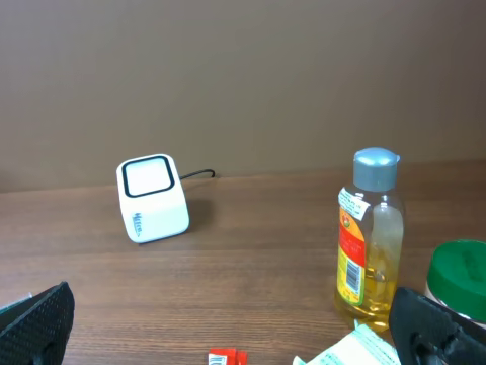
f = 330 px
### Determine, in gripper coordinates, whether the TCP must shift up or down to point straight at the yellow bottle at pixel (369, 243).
down

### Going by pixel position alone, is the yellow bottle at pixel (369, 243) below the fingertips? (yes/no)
no

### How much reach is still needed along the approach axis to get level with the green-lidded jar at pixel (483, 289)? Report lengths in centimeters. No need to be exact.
about 9 centimeters

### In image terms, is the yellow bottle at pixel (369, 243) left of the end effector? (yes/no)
no

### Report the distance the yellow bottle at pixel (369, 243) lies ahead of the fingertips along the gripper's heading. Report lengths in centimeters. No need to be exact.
about 15 centimeters

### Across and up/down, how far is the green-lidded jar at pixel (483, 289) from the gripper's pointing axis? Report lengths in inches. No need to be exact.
6 inches right / 3 inches down

